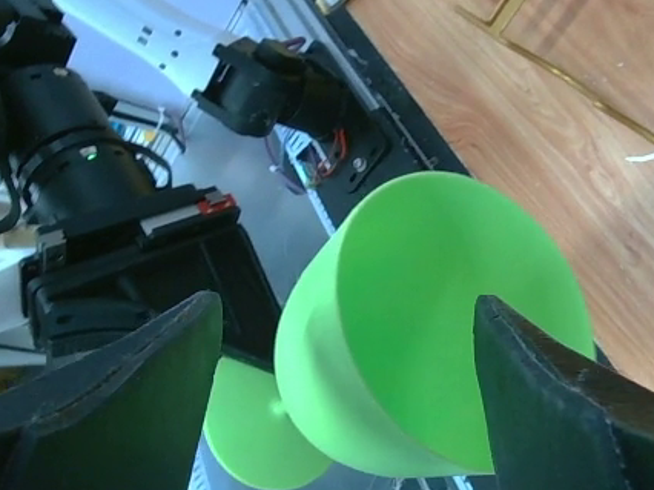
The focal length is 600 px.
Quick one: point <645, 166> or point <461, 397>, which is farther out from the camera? Point <645, 166>
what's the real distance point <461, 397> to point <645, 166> 311 mm
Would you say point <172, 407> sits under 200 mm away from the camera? Yes
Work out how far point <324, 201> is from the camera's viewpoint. 638 mm
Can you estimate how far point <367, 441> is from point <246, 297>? 157 mm
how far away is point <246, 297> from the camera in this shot 300 mm
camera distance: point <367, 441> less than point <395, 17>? Yes
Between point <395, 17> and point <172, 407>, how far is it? 559 mm
